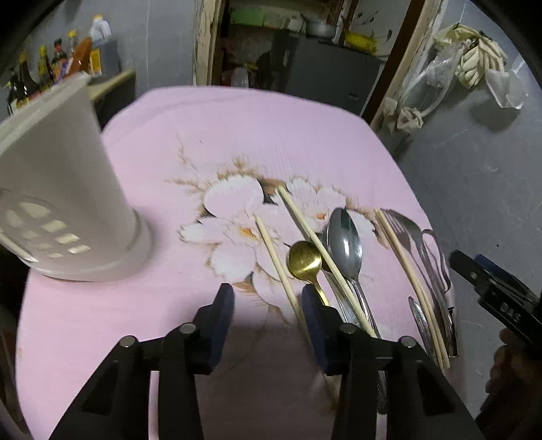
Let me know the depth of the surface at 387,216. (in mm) 210 mm
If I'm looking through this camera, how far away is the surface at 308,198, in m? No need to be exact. 0.20 m
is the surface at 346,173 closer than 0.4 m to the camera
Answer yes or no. Yes
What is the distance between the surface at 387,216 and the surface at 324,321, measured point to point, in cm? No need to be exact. 18 cm
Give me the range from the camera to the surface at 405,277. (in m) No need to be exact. 0.17 m
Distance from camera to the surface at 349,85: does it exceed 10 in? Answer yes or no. Yes
